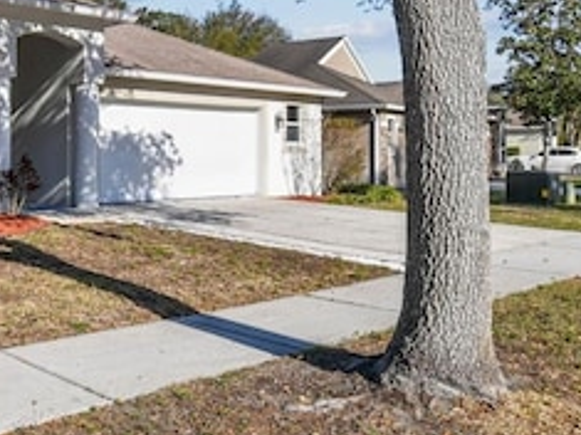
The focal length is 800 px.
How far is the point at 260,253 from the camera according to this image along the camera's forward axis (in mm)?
10797

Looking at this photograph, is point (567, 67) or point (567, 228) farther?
point (567, 67)

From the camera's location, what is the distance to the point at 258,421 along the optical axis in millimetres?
4848

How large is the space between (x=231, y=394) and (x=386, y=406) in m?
0.94

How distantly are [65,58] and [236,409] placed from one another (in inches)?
445

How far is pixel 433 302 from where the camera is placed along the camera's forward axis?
5.35 m

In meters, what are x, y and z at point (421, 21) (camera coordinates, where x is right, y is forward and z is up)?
(0.79, 5.19, 1.23)

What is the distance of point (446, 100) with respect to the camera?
17.2 ft

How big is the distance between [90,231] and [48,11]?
433 cm

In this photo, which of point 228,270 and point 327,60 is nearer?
point 228,270

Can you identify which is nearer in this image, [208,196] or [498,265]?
[498,265]

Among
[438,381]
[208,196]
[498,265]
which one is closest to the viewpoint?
[438,381]

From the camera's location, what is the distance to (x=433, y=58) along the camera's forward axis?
520 cm

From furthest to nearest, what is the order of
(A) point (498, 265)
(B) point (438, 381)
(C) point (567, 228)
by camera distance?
(C) point (567, 228) → (A) point (498, 265) → (B) point (438, 381)

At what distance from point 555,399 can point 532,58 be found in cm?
2496

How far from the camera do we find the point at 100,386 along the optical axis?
5.27 m

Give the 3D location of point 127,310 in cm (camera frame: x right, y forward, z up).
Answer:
(-154, 748, -88)

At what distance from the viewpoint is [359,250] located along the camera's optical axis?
11733 mm

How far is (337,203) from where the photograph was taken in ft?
63.0

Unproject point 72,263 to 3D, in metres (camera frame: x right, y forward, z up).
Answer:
(-2.55, 9.15, -0.55)

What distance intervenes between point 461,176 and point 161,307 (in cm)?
348

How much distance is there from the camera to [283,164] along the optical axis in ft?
67.7

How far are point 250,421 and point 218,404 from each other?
31 cm
